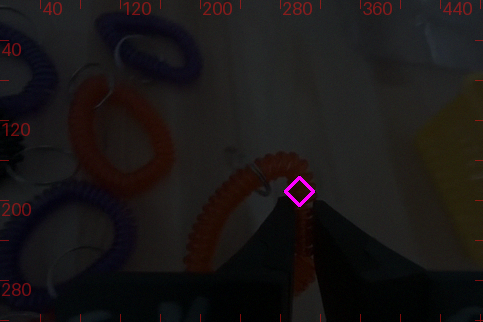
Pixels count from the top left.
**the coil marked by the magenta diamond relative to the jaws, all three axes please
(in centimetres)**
0.1 cm to the left, 0.8 cm up, 0.1 cm back

